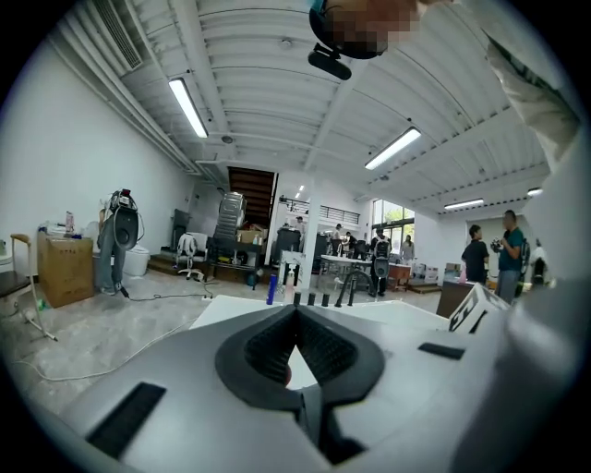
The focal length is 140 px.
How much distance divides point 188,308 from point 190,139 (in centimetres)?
341.4

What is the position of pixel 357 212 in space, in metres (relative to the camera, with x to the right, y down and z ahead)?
(2.906, -1.067, 6.099)

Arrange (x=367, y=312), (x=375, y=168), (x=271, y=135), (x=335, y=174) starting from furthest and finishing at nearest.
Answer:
1. (x=335, y=174)
2. (x=375, y=168)
3. (x=271, y=135)
4. (x=367, y=312)

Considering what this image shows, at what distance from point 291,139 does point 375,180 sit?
2.555 m

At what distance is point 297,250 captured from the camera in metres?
3.640

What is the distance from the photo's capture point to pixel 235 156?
9.962 ft

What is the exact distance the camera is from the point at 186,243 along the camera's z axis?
230.6cm

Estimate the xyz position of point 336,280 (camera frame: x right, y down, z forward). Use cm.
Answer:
(101.4, 108.8, 324.6)

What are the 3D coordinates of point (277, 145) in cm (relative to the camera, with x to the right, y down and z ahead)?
(-38.0, -196.1, 270.0)

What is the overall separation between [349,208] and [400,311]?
5785 mm

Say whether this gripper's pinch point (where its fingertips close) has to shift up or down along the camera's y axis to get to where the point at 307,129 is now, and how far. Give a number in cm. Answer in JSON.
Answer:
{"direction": "up", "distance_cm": 196.7}

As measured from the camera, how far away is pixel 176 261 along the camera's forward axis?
2301 mm

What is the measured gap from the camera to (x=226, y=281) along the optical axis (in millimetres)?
2773

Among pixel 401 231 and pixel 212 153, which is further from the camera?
pixel 401 231

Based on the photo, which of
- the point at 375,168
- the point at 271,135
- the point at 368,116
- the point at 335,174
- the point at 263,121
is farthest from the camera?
the point at 335,174

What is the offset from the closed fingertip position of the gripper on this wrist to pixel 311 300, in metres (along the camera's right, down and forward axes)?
(0.102, 0.377, 0.763)

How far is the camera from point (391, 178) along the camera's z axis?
113.30 inches

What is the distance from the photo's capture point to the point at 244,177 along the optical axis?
379.3 centimetres

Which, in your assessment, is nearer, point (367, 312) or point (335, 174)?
point (367, 312)

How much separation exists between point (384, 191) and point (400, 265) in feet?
7.738

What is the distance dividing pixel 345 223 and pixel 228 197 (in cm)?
478.0

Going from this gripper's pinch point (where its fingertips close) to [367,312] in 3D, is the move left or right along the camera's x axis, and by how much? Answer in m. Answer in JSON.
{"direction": "right", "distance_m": 0.506}

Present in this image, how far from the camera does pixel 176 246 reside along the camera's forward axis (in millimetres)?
3335

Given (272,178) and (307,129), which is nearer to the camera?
(307,129)

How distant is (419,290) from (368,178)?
3.840m

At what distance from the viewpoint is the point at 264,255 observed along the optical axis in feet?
11.532

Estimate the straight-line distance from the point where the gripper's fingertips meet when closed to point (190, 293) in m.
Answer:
2.569
